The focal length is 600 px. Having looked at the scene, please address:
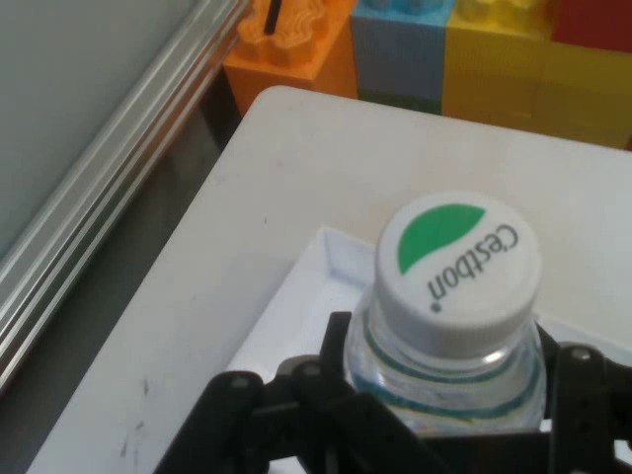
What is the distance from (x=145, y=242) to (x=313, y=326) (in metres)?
0.41

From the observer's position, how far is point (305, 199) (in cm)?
63.4

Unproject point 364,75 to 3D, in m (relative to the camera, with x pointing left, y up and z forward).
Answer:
(-0.087, 0.290, 1.078)

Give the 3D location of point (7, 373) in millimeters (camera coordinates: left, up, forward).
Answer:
(305, -136, 595)

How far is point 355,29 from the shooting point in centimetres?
99.9

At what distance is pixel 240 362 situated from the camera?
47.5 centimetres

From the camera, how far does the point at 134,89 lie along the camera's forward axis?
2.542 ft

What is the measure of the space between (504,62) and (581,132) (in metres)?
0.18

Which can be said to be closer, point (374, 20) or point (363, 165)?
point (363, 165)

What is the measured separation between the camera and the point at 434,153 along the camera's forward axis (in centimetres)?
64.4

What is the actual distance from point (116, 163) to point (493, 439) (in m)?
0.67

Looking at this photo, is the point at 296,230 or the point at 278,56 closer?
the point at 296,230

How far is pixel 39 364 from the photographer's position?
70.1cm

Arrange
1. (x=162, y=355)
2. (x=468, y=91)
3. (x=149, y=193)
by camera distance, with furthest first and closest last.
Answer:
(x=468, y=91)
(x=149, y=193)
(x=162, y=355)

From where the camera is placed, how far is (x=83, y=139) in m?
0.73

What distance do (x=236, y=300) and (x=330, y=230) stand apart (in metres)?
0.13

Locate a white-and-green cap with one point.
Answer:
(458,261)

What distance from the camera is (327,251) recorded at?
546 mm
